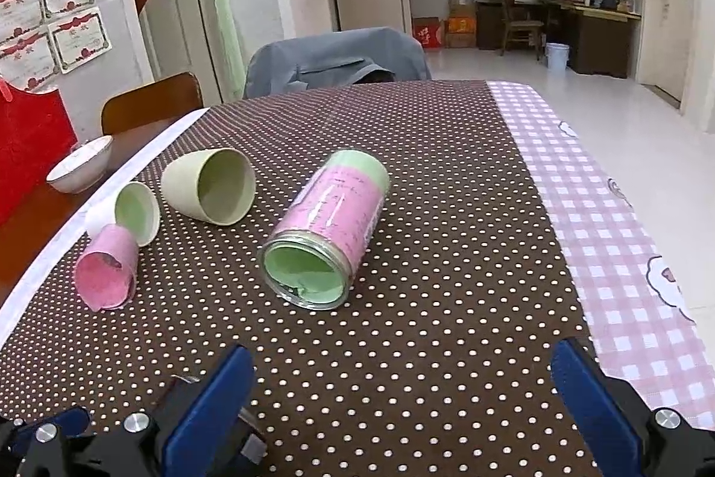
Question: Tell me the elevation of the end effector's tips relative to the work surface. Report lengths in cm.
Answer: 9.7cm

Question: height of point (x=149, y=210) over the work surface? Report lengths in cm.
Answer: 2.2cm

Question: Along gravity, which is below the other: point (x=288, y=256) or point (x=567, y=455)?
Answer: point (x=567, y=455)

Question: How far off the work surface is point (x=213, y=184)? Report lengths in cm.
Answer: 3.7cm

